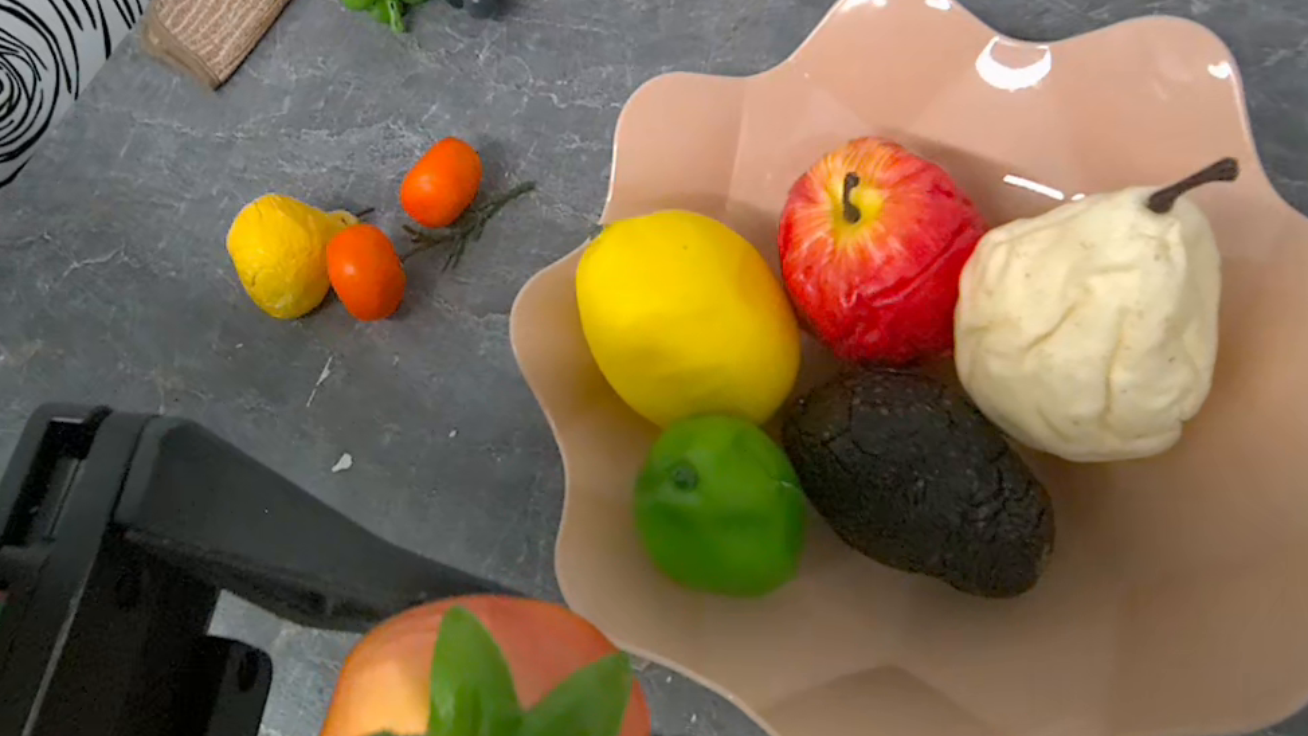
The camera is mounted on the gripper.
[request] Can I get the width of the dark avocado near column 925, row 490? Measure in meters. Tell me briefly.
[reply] About 0.053m.
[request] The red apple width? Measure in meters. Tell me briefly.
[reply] Just about 0.057m.
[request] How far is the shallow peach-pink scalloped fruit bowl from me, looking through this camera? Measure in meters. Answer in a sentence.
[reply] It's roughly 0.261m from the lens.
